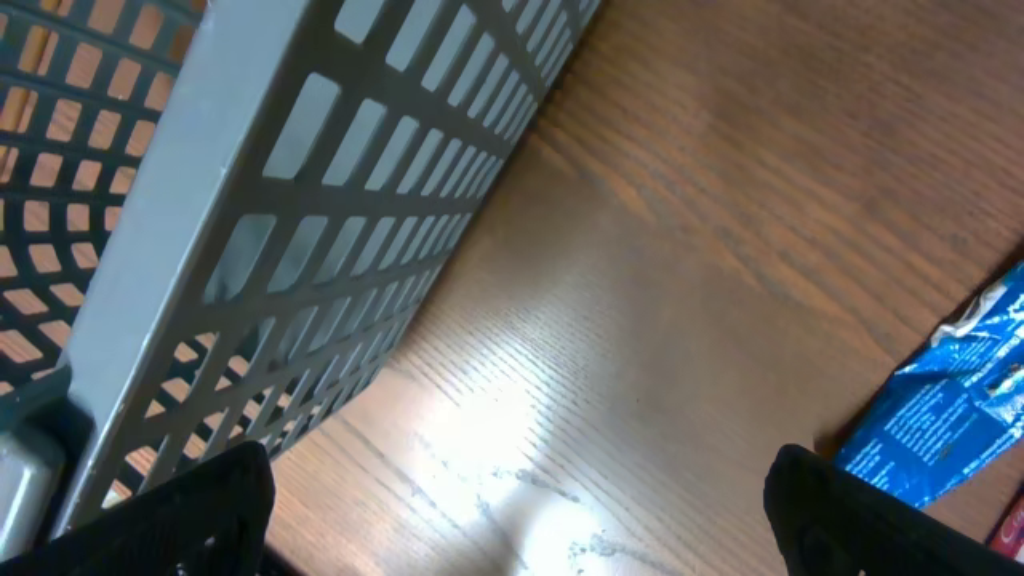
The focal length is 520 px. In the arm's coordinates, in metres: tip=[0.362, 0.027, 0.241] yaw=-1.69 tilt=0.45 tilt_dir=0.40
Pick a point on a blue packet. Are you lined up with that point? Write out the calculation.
Blue packet: pixel (944, 418)
Going straight down, the gripper lands at: (603, 314)
Gap right in the image ≈ 0.185 m
Gap up in the image ≈ -0.045 m
Image right, in the arm's axes = (cos(yaw), sin(yaw)) = (cos(-1.69), sin(-1.69)) = (-0.119, -0.993)
Image up, in the arm's axes = (-sin(yaw), cos(yaw)) = (0.993, -0.119)
Move = gap right × image right + gap up × image up = 0.185 × (-0.119, -0.993) + (-0.045) × (0.993, -0.119) = (-0.067, -0.178) m
New position = tip + move = (0.362, 0.027) + (-0.067, -0.178) = (0.295, -0.151) m
Length of the move = √((-0.067)² + (-0.178)²) = 0.190 m
Lined up (within 0.02 m)? 0.190 ≥ 0.02, so no
